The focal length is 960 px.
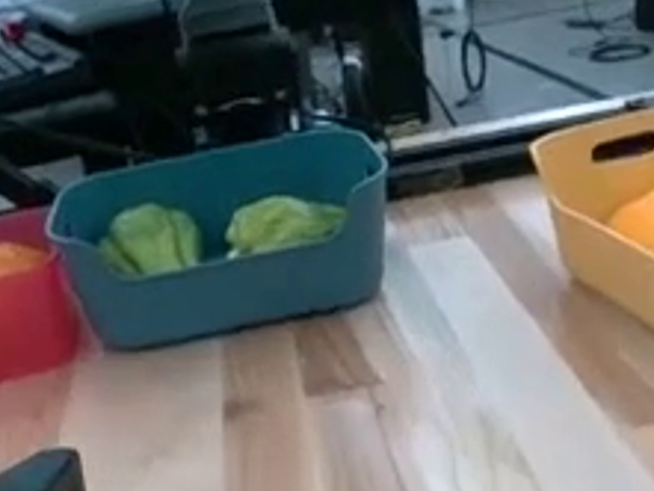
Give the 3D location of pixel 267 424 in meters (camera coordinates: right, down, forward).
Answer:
(-0.029, 0.089, 0.471)

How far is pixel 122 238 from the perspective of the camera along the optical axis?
0.61 m

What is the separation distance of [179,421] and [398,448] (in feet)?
0.40

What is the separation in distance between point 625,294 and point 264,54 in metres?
0.32

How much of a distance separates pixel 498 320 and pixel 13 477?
0.46m

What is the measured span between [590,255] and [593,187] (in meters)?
0.07

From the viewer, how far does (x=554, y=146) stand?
0.58 m

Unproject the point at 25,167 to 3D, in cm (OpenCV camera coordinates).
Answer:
(-31.8, -8.1, 102.0)

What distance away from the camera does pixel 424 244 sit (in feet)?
2.21

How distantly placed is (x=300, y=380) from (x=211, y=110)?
28.1 cm

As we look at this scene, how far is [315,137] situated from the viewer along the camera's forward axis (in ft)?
2.16

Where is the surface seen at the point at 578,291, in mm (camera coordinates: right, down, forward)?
(144, 28, 560)

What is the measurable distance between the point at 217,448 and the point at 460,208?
336 mm

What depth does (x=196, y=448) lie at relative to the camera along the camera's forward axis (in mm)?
459

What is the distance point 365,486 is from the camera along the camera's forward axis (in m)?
0.41

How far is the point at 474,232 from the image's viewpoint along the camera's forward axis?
677 millimetres

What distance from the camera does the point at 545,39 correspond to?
5317 millimetres

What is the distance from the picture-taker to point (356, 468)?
0.42 metres
